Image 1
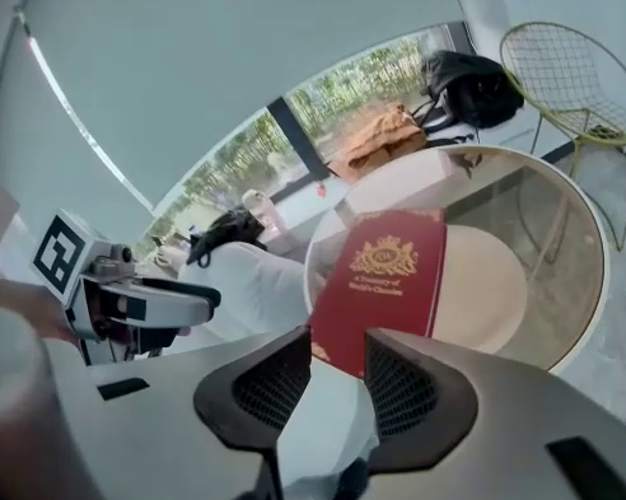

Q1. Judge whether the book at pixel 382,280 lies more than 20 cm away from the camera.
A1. Yes.

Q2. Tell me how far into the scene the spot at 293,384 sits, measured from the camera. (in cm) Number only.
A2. 8.8

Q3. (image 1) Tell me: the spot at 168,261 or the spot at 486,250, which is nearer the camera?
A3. spot at 486,250

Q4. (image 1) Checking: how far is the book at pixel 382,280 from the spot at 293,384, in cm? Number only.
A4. 20.0

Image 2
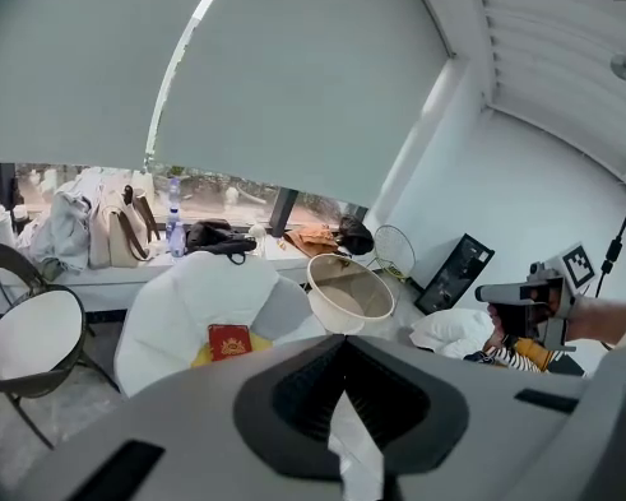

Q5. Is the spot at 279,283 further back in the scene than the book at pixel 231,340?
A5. Yes.

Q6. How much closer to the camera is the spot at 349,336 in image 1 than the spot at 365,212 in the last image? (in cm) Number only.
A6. 166.4

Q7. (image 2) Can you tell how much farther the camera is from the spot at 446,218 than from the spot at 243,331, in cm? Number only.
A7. 123.4

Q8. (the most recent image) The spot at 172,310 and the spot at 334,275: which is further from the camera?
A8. spot at 334,275

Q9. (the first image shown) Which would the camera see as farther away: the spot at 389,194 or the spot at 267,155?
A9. spot at 267,155

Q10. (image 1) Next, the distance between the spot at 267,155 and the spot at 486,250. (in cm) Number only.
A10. 113.0

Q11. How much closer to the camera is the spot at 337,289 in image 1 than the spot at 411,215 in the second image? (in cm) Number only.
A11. 175.0

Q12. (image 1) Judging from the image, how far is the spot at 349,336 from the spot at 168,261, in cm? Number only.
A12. 105.4

